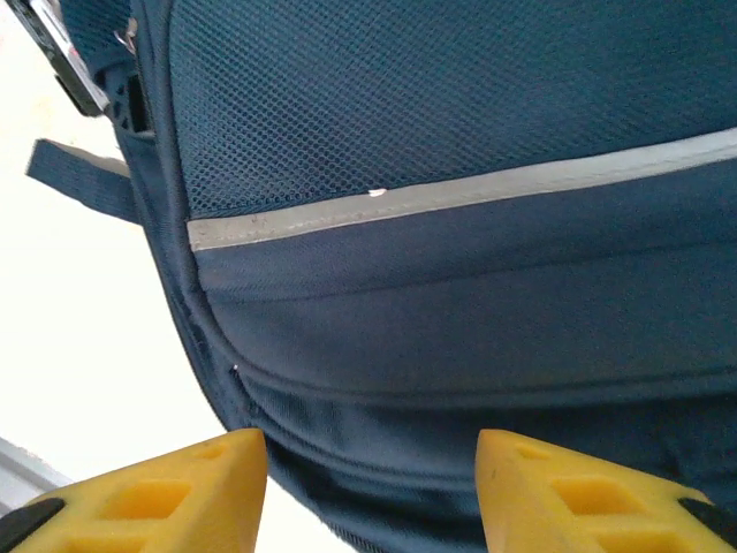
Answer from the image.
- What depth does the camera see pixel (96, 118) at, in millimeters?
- I'd estimate 271 mm.
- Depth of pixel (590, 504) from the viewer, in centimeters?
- Looks like 7 cm.
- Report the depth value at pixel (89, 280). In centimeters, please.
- Depth: 27 cm.
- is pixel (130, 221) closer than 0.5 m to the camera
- Yep.
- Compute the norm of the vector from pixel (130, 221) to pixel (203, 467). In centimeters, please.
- They're about 23 cm apart.
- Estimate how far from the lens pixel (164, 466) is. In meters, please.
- The camera is 0.07 m from pixel (164, 466).
